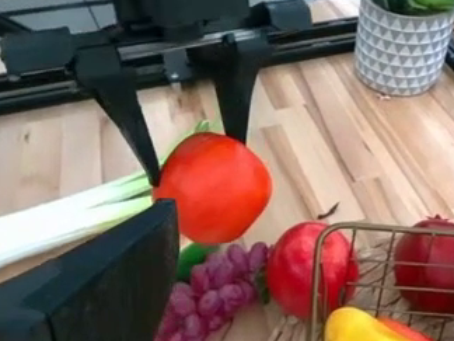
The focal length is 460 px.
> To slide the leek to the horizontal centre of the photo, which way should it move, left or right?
right
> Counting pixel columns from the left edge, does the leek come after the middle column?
no
